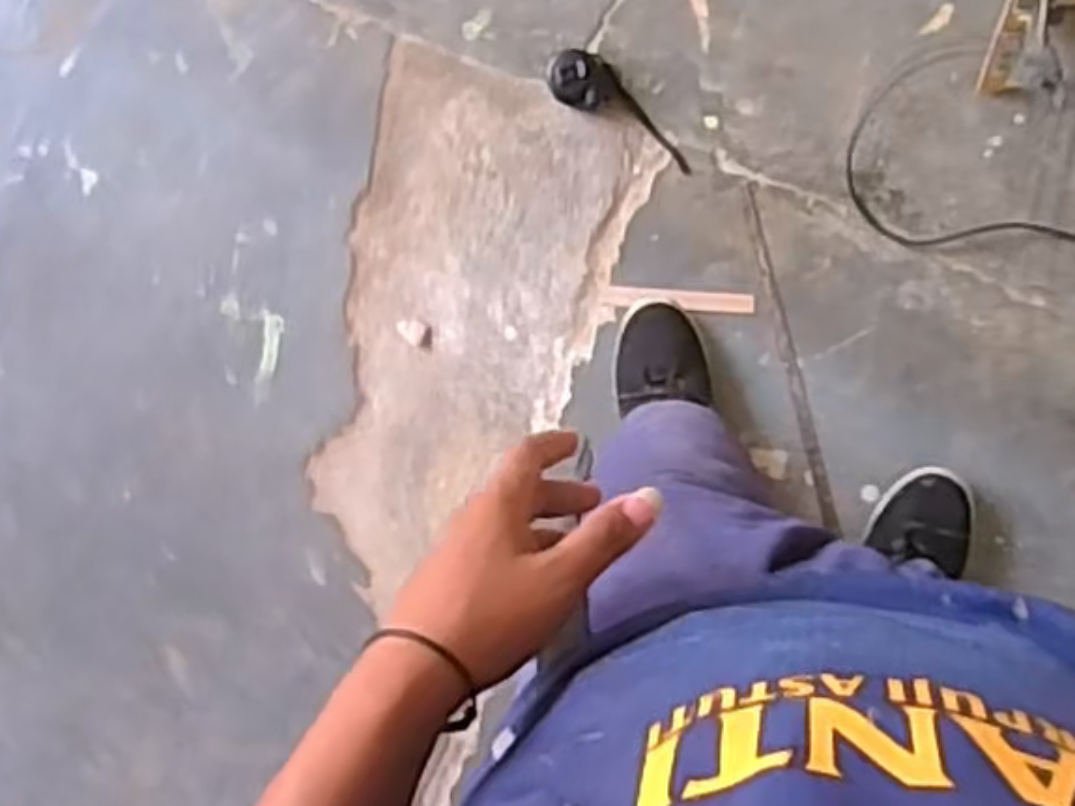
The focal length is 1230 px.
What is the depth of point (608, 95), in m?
1.351
